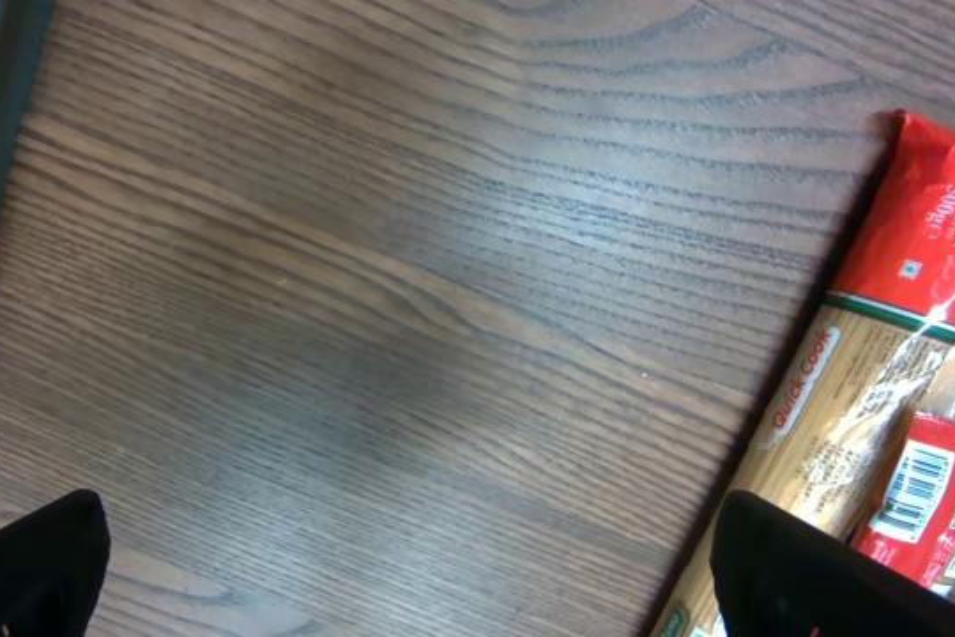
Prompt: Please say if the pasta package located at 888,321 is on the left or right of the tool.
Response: right

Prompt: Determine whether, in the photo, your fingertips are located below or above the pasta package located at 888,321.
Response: below

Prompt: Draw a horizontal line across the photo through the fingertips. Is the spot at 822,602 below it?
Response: yes

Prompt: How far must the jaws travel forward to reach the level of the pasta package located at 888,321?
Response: around 10.3 cm

